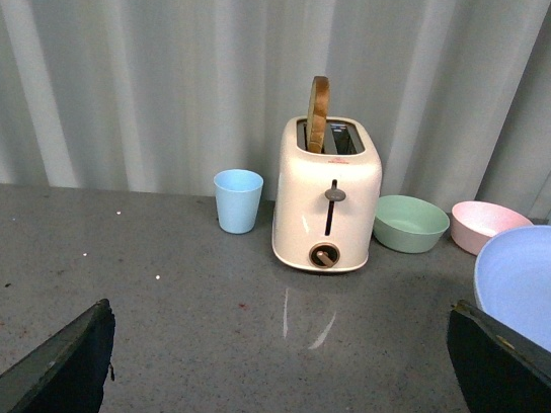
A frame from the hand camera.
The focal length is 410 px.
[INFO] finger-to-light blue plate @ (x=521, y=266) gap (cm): 37.4
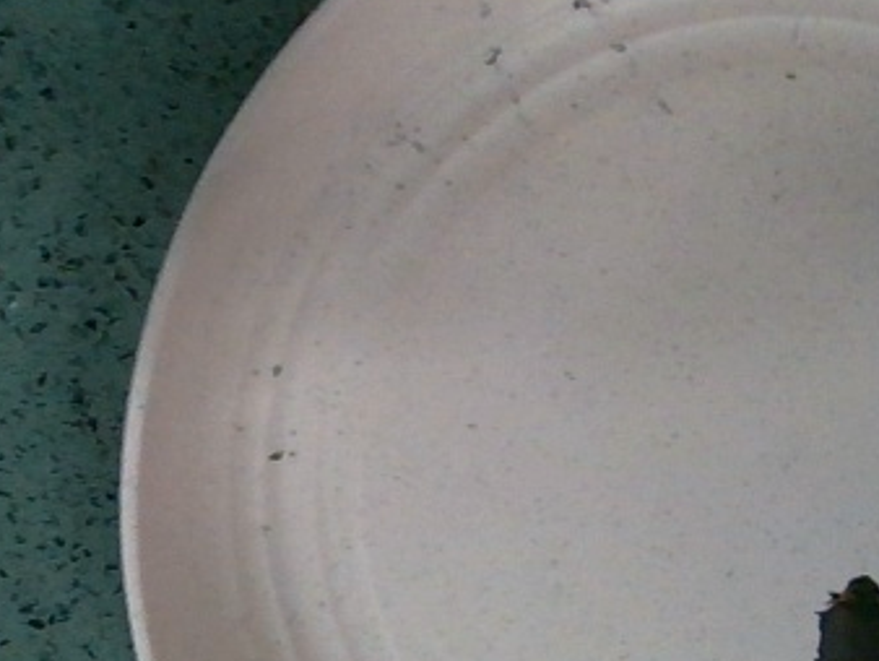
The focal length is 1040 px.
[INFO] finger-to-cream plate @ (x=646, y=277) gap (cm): 10.4
